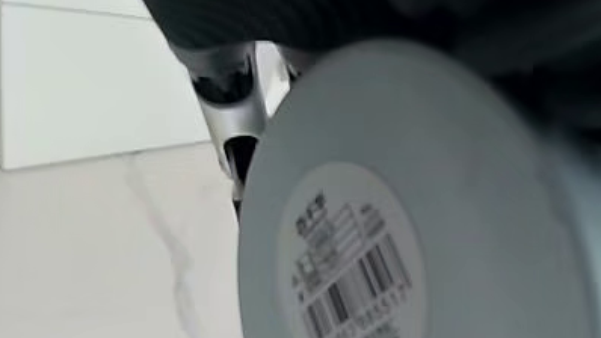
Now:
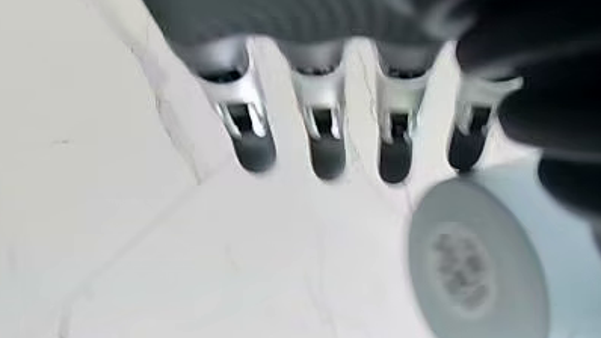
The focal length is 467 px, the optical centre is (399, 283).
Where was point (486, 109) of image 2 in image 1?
moved
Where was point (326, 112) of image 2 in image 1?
moved
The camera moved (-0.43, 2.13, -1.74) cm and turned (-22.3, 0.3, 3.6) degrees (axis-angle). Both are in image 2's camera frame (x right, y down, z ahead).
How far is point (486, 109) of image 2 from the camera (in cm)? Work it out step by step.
Same point in image 1: it moved, so can't triangulate
Depth ≈ 17.5 cm
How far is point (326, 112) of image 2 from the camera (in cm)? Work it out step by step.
Same point in image 1: it moved, so can't triangulate
Depth ≈ 19.3 cm
